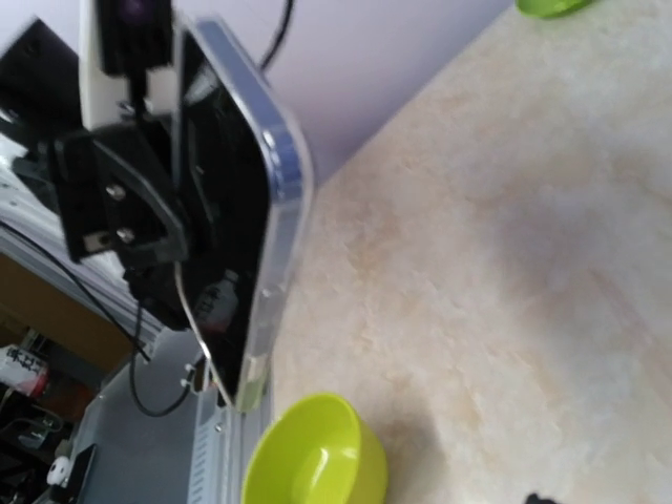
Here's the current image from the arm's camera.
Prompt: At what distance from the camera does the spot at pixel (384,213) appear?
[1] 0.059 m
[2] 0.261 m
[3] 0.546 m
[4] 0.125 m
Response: 3

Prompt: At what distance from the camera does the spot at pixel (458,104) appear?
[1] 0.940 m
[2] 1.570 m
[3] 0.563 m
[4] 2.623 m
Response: 3

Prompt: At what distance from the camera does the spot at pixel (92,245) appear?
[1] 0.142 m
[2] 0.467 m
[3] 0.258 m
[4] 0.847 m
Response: 3

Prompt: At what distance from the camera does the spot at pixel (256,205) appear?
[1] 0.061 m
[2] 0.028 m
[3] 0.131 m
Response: 3

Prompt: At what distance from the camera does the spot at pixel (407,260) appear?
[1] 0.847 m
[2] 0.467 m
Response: 2

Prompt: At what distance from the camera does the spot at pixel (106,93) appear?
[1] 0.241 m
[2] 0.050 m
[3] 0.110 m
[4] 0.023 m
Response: 1

